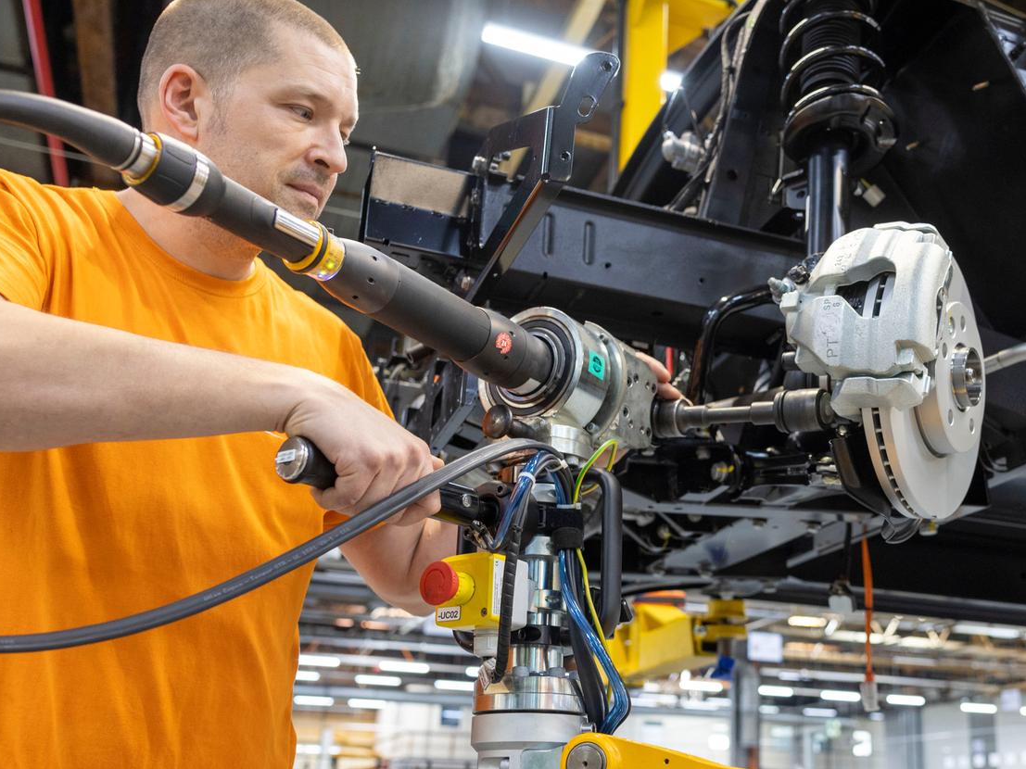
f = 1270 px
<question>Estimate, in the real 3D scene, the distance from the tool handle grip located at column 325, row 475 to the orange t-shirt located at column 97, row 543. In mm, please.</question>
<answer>316 millimetres</answer>
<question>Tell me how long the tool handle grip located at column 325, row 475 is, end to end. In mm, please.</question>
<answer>184 millimetres</answer>
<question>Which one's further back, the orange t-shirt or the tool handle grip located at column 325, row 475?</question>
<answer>The orange t-shirt</answer>
